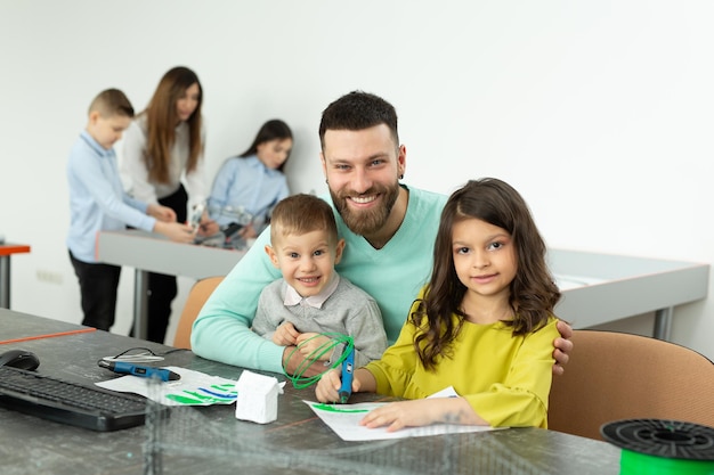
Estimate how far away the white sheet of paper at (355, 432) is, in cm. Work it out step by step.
Edge pixels: (325, 425), (501, 428)
Actual span across the view ≈ 27.6 cm
Apparent span = √((501 − 325)² + (428 − 425)²) = 176 px
Focal length ≈ 960 px
Distance from the camera = focal length × actual span ÷ apparent span = 960 × 27.6 ÷ 176 = 150.5 cm
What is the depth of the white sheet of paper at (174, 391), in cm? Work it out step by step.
Edge pixels: (96, 383), (236, 387)
Actual span across the view ≈ 24.8 cm
Apparent span = √((236 − 96)² + (387 − 383)²) = 140 px
Distance from the camera = focal length × actual span ÷ apparent span = 960 × 24.8 ÷ 140 = 170.1 cm
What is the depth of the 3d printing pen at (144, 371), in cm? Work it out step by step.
Edge pixels: (98, 363), (180, 377)
Actual span across the view ≈ 15.5 cm
Apparent span = √((180 − 98)² + (377 − 363)²) = 83 px
Distance from the camera = focal length × actual span ÷ apparent span = 960 × 15.5 ÷ 83 = 179.3 cm
